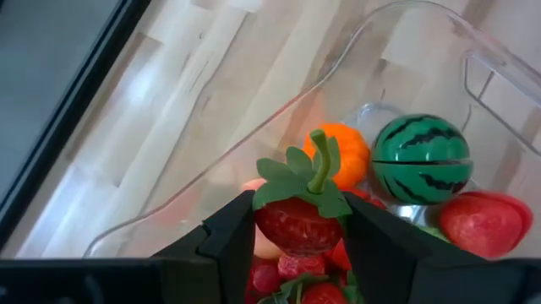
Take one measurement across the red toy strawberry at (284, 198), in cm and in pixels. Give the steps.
Actual size ~ 3.0 cm
Edges: (253, 204), (337, 188)
Size in pixels = sqrt((337 - 253)**2 + (204 - 188)**2) = 86 px
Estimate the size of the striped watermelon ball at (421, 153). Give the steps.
Actual size ~ 6.0 cm
Edges: (421, 114), (421, 205)
Size in pixels = 205 - 114 = 91 px
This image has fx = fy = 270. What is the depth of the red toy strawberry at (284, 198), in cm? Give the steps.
Depth = focal length * actual size / size in pixels = 270 * 3.0 / 86 = 9.4 cm
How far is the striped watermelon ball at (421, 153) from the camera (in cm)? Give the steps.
Depth = focal length * actual size / size in pixels = 270 * 6.0 / 91 = 17.8 cm
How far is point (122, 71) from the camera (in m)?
0.32
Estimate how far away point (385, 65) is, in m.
0.24
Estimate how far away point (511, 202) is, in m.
0.17
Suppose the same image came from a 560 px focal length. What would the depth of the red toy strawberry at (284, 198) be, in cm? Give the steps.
Depth = focal length * actual size / size in pixels = 560 * 3.0 / 86 = 19.5 cm
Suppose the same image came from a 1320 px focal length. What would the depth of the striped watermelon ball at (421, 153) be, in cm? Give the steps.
Depth = focal length * actual size / size in pixels = 1320 * 6.0 / 91 = 87.0 cm
